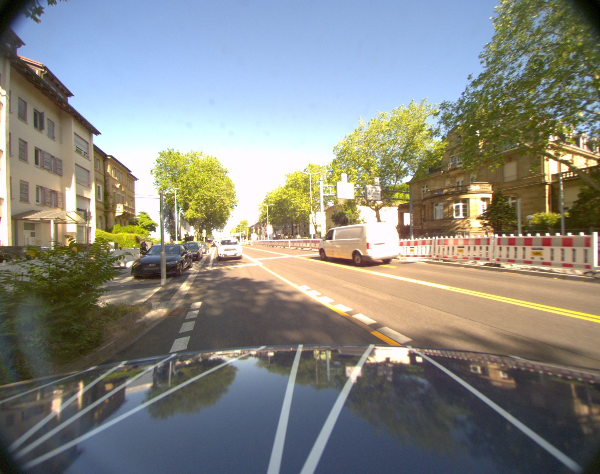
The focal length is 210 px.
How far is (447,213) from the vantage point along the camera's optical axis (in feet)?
88.8

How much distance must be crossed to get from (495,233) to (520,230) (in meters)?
5.72

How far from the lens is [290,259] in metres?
15.3

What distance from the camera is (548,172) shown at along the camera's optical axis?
22.1 metres

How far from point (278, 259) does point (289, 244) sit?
39.3 feet

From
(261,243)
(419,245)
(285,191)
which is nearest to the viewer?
(419,245)

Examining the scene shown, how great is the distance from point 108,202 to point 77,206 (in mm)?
7402

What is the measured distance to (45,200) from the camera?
16248mm

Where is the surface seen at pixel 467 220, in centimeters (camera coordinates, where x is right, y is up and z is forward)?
(2038, 228, 2585)

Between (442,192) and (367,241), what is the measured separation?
25.0m

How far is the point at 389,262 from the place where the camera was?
25.8ft

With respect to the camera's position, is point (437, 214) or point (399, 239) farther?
point (437, 214)

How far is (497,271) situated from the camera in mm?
7010

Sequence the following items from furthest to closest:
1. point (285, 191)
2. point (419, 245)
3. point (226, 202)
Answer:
point (285, 191), point (226, 202), point (419, 245)

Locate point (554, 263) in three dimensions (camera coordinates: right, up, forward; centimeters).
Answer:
(1429, -136, 1191)

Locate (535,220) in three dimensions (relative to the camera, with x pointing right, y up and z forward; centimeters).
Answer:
(2317, 190, 2085)

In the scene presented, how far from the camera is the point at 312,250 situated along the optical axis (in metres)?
21.3

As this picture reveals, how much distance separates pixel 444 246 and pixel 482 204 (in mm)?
24251

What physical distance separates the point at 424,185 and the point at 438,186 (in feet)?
18.2

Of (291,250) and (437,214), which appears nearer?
(291,250)

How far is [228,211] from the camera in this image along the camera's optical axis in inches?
1834

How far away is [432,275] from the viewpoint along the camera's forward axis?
7397 mm

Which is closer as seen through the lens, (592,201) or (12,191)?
(12,191)
